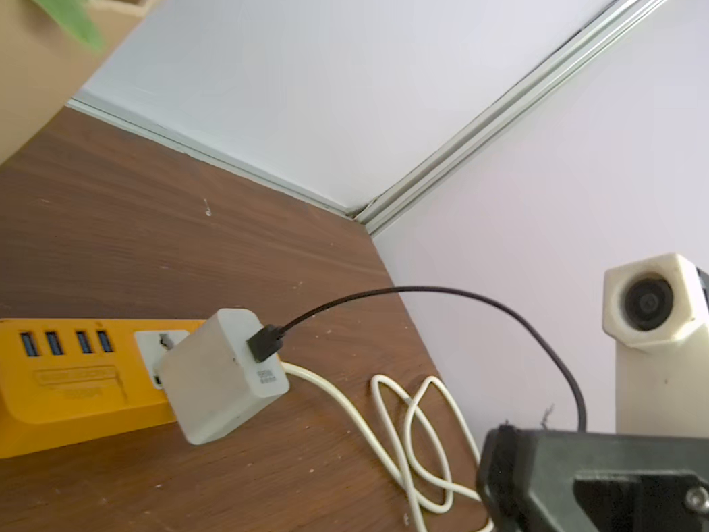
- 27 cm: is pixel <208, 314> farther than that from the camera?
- Yes
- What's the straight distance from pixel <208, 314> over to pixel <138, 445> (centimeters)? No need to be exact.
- Around 11 cm, point to point.
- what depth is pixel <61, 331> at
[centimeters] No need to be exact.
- Around 25 cm.
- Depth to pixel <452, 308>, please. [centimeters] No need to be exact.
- Somewhere near 64 cm.
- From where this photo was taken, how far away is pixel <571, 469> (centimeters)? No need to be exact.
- Maybe 10 cm.
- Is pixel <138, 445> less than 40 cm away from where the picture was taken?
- Yes
